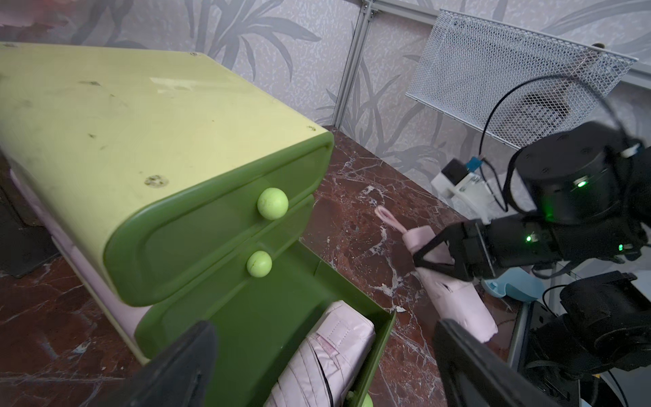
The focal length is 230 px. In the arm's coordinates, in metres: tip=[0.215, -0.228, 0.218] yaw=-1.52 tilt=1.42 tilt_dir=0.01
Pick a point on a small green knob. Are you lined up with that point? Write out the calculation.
Small green knob: at (272, 201)
Where the gripper would land if it went straight down: (324, 331)
Offset right in the image ≈ -0.036 m
Offset up in the image ≈ 0.091 m
Image right, in the arm's axes = (cos(yaw), sin(yaw)) = (cos(-1.52), sin(-1.52)) = (0.051, -0.999)
Image up, in the arm's axes = (-sin(yaw), cos(yaw)) = (0.999, 0.051)
Move = offset right · image right + offset up · image up = -0.036 · (0.051, -0.999) + 0.091 · (0.999, 0.051) = (0.089, 0.041) m
Target = tip + move = (0.215, -0.228) + (0.089, 0.041) = (0.304, -0.187) m
Distance to move = √(0.089² + 0.041²) = 0.098 m
Lined up (within 0.02 m)? 0.098 ≥ 0.02, so no
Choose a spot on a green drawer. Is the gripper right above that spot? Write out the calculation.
Green drawer: at (184, 232)
Where the gripper would land if it went straight down: (324, 331)
Offset right in the image ≈ -0.077 m
Offset up in the image ≈ 0.045 m
Image right, in the arm's axes = (cos(yaw), sin(yaw)) = (cos(-1.52), sin(-1.52)) = (0.051, -0.999)
Image up, in the arm's axes = (-sin(yaw), cos(yaw)) = (0.999, 0.051)
Move = offset right · image right + offset up · image up = -0.077 · (0.051, -0.999) + 0.045 · (0.999, 0.051) = (0.041, 0.079) m
Target = tip + move = (0.215, -0.228) + (0.041, 0.079) = (0.256, -0.149) m
Distance to move = √(0.041² + 0.079²) = 0.089 m
Lined up (within 0.02 m)? 0.089 ≥ 0.02, so no
